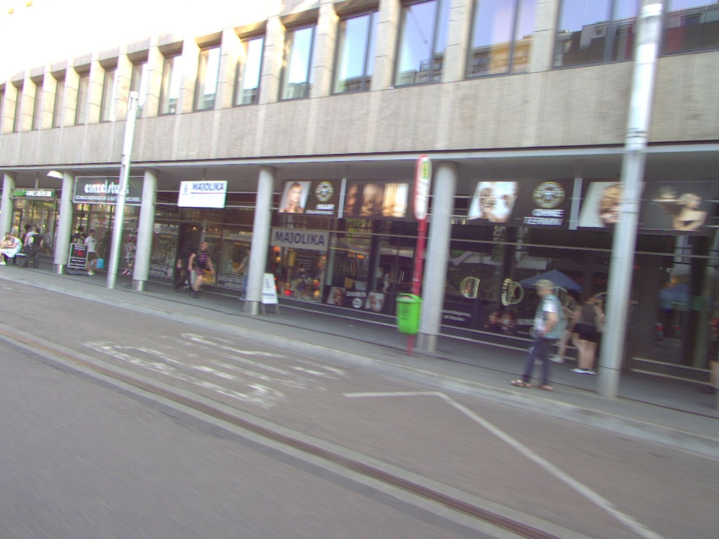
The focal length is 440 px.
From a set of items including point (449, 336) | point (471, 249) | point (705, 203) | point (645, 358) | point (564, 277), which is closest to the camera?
point (705, 203)

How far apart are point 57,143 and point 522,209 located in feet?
56.8

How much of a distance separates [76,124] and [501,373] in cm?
1773

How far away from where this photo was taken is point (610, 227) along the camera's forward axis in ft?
24.7

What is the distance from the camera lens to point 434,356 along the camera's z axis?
8631 mm

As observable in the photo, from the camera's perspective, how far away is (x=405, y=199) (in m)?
9.69

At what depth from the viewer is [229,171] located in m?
13.2

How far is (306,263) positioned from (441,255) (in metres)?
14.3

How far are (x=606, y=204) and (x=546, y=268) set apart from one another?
31.3 ft

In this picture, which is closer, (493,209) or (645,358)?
(493,209)

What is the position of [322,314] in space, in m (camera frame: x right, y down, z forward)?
(-1.18, 1.42, 14.48)

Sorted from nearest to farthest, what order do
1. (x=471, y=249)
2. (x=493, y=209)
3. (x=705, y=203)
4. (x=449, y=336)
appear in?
(x=705, y=203) < (x=493, y=209) < (x=449, y=336) < (x=471, y=249)

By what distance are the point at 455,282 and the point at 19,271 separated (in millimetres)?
16617

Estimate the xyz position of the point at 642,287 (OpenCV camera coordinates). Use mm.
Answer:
(6465, 398, 9860)

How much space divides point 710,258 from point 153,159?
587 inches

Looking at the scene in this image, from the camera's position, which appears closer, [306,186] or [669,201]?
[669,201]

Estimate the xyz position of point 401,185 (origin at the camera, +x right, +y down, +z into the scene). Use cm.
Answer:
(93, -177, 976)

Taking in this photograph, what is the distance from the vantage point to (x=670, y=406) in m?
6.58

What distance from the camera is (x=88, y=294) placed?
11898 mm

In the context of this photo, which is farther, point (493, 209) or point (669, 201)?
point (493, 209)

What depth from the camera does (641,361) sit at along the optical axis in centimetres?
975

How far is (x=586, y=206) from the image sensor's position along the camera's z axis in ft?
25.2

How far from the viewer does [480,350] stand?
10225 mm
